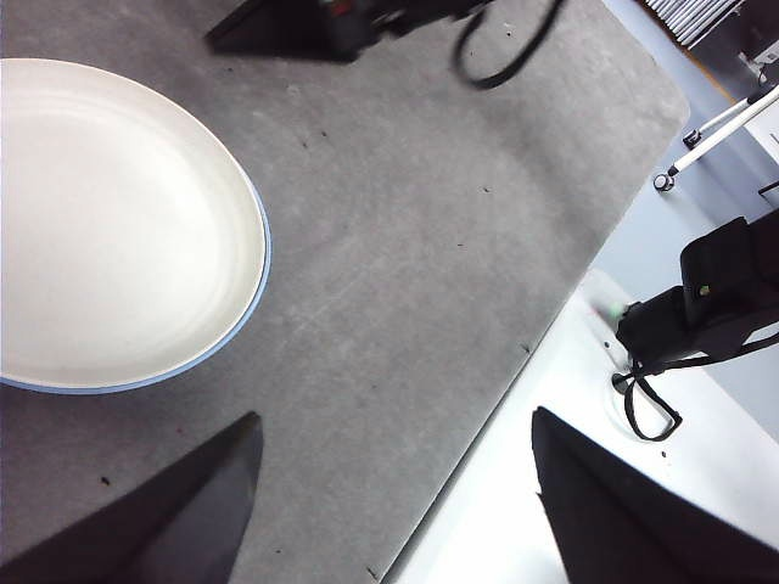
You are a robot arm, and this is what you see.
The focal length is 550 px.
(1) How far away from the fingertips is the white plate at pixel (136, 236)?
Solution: 0.277 metres.
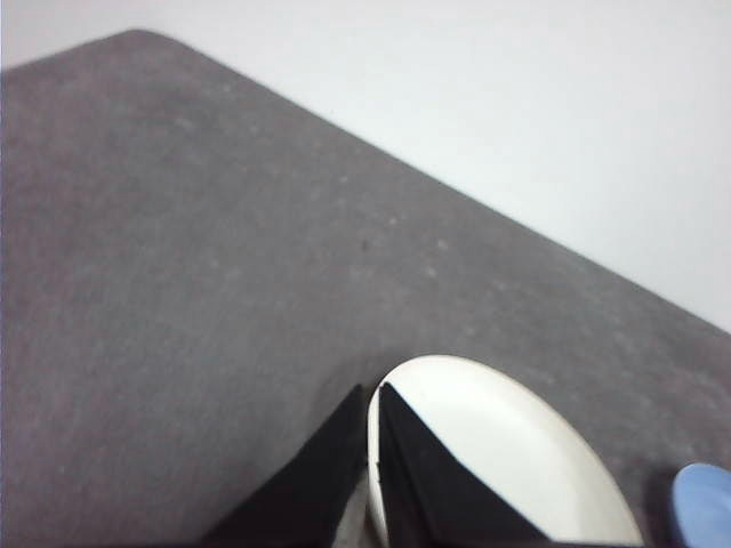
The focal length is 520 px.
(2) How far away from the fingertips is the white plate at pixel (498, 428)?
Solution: 0.286 metres.
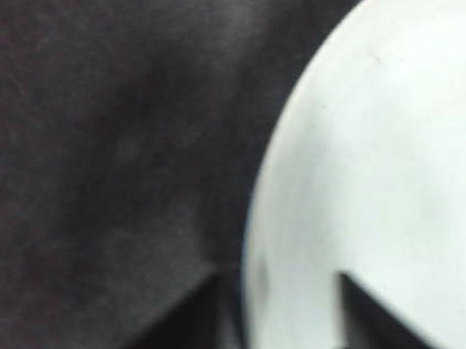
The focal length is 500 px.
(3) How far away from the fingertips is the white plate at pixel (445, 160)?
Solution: 0.089 metres.
